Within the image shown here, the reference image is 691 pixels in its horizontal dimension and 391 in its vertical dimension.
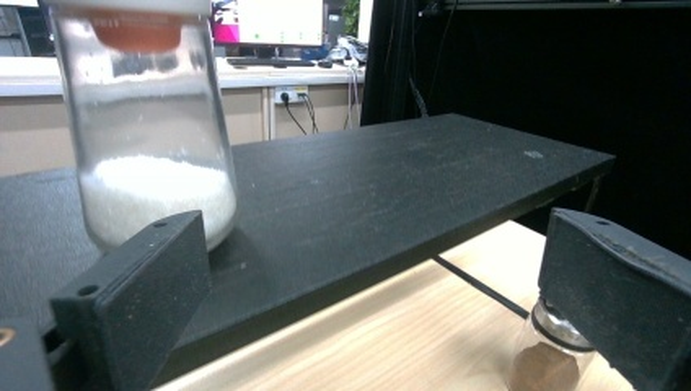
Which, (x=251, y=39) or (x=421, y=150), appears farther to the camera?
(x=251, y=39)

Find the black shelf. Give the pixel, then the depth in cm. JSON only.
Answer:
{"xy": [391, 196], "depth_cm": 24.1}

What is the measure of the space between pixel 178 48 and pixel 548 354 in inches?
14.01

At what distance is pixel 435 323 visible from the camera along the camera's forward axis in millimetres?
431

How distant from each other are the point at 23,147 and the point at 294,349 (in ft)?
4.618

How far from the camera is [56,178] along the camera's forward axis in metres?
0.229

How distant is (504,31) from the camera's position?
1154 millimetres

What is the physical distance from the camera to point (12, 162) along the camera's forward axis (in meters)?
1.231

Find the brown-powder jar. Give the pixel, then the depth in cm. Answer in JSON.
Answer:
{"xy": [545, 359], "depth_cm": 31.2}

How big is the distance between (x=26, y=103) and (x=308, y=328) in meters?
1.377

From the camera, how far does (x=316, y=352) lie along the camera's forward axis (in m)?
0.383

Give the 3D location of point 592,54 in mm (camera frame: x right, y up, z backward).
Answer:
(668, 382, -949)

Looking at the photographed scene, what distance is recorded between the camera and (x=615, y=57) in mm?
907

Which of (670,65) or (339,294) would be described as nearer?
(339,294)

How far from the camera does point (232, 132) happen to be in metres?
1.621

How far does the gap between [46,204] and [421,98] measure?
1.483 m

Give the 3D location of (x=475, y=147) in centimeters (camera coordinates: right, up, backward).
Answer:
(12.9, 4.8, -35.0)

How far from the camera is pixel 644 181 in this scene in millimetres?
885

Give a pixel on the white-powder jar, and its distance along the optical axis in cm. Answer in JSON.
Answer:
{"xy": [147, 123], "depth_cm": 13.1}

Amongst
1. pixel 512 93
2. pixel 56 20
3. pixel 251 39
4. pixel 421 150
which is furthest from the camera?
pixel 251 39
